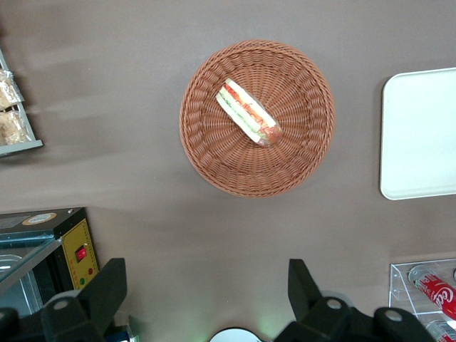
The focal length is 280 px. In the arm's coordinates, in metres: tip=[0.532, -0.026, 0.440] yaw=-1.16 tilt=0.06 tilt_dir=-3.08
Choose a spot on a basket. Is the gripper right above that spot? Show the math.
Basket: pixel (206, 153)
Spot straight below the gripper: (226, 155)
Offset right in the picture ≈ -0.041 m
Offset up in the picture ≈ 0.006 m
Picture right, in the arm's axes = (cos(yaw), sin(yaw)) = (cos(-1.16), sin(-1.16)) = (0.399, -0.917)
Picture up, in the arm's axes = (-sin(yaw), cos(yaw)) = (0.917, 0.399)
Move = offset right × picture right + offset up × picture up = -0.041 × (0.399, -0.917) + 0.006 × (0.917, 0.399) = (-0.011, 0.040) m
Target = tip + move = (0.532, -0.026) + (-0.011, 0.040) = (0.521, 0.014) m
Distance to move = √((-0.011)² + 0.040²) = 0.041 m
Lined up (within 0.02 m)? 0.041 ≥ 0.02, so no
